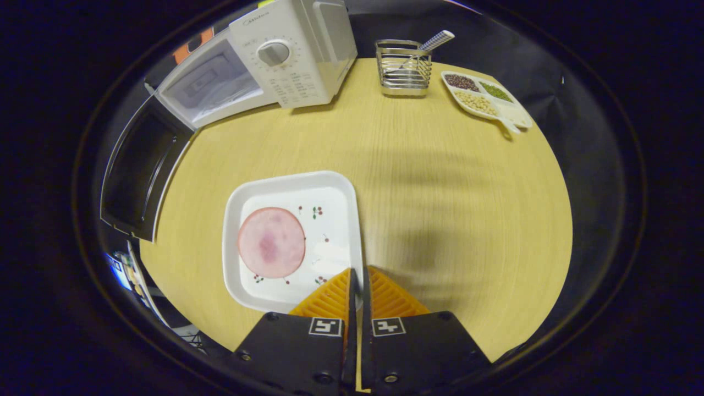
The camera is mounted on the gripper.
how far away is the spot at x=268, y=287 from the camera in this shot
0.149 m.

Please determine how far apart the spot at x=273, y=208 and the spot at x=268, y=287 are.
0.100 m.

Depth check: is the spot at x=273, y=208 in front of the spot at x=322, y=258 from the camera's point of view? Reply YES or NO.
NO.

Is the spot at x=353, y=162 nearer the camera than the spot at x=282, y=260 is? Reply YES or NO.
NO.

